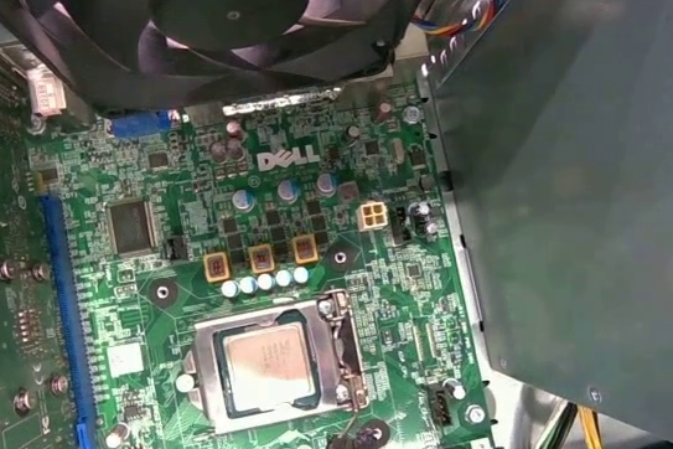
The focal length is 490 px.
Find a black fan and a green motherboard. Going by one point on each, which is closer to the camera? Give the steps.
Black fan: at (321, 6), depth ~ 15.2 cm
Green motherboard: at (255, 303), depth ~ 20.4 cm
Comparison: 15.2 < 20.4
Closer to the camera: black fan
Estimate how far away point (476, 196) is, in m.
0.20
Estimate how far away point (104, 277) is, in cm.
20.0
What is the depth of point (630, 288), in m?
0.12
